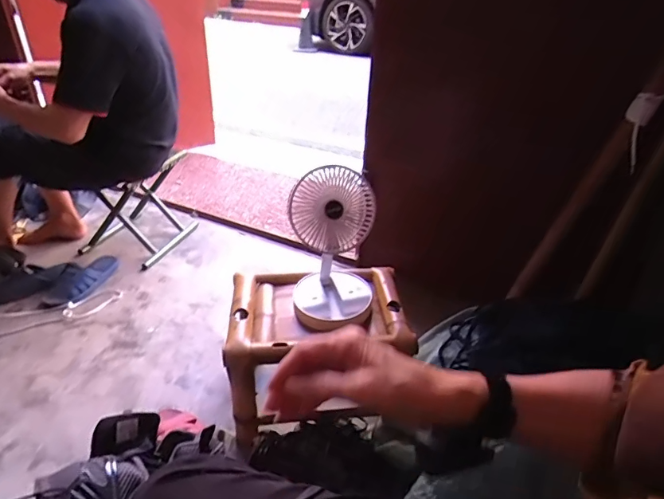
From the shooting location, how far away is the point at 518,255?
1758 millimetres

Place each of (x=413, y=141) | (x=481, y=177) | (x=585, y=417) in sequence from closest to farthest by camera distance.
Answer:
(x=585, y=417), (x=413, y=141), (x=481, y=177)

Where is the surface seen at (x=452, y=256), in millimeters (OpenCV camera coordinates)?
(482, 27, 1790)

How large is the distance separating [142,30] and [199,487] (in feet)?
3.685

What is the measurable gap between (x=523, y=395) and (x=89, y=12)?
3.820 feet

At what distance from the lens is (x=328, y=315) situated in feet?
2.937

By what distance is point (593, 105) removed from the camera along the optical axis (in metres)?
0.993

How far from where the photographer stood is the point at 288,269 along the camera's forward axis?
1.498 m

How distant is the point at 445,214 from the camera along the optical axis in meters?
1.618

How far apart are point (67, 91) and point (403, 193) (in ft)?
3.383

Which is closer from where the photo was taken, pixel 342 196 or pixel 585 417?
pixel 585 417

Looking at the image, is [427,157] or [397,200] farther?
[397,200]

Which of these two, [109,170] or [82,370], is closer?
[82,370]

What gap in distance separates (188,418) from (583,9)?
100.1 cm

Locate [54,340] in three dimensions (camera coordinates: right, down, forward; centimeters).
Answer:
(-72.2, 23.7, 116.5)

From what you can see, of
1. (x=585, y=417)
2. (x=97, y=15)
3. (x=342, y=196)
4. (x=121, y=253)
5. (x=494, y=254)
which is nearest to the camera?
(x=585, y=417)

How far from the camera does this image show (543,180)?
1.415m

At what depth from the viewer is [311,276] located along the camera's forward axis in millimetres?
995

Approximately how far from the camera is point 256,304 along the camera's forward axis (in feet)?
3.037

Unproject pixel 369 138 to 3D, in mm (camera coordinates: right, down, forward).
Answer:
(113, -331, 1334)

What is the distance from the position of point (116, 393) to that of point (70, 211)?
807 mm

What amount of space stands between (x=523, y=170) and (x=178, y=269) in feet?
3.708

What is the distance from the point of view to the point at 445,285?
1.905 metres
